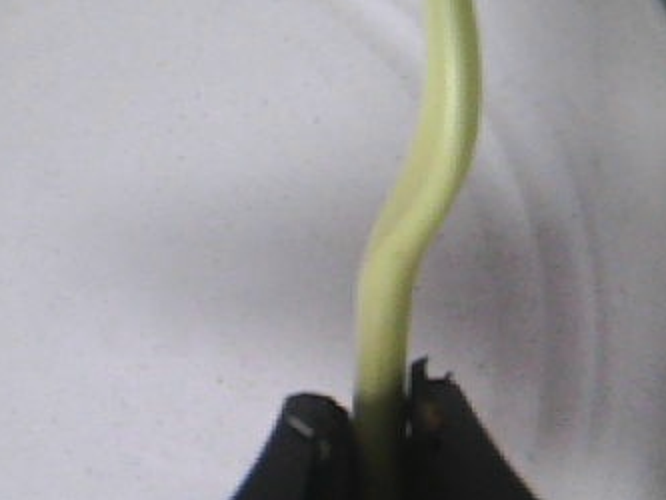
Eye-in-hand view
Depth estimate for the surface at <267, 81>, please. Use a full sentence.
In camera coordinates, the surface at <267, 81> has a depth of 17.8 centimetres.
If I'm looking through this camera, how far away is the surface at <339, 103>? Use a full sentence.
The distance from the camera to the surface at <339, 103> is 17.6 centimetres.
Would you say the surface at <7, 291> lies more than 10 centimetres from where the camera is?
yes
